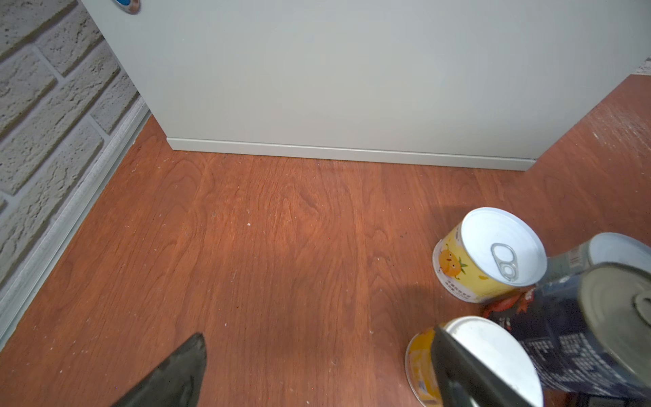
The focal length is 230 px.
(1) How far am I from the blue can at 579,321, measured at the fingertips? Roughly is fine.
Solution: approx. 7 inches
